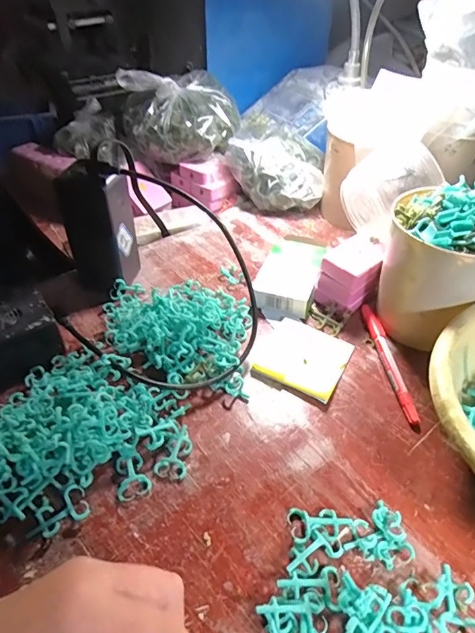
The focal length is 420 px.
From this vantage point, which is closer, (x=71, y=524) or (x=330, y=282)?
(x=71, y=524)

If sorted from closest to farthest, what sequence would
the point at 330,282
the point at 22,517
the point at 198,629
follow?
the point at 198,629
the point at 22,517
the point at 330,282

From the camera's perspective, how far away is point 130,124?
1.927 ft

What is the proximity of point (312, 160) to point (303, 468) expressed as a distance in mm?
417

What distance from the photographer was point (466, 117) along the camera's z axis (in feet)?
1.49

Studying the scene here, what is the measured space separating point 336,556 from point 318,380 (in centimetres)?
14.4

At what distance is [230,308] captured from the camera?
0.42 metres

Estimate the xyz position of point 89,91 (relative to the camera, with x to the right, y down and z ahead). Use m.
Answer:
(-0.248, -0.379, 0.701)

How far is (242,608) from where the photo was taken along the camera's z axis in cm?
25.1

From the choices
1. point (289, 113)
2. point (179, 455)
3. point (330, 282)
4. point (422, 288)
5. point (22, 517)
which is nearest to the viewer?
point (22, 517)

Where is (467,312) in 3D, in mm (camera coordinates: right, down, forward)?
(186, -4, 338)

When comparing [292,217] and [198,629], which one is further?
[292,217]

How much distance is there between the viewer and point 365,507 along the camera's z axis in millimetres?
297

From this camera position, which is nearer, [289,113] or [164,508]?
[164,508]

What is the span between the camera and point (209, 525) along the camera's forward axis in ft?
0.94

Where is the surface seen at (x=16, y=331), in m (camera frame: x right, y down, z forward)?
(-0.185, 0.013, 0.349)

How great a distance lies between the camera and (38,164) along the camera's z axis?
61.0 cm

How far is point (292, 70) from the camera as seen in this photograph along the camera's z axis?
0.71 meters

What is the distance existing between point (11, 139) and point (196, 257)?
0.45m

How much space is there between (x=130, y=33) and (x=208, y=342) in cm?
59.7

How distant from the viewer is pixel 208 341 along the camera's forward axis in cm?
38.2

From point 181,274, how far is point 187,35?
50.3 cm

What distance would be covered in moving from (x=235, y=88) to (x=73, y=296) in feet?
1.51
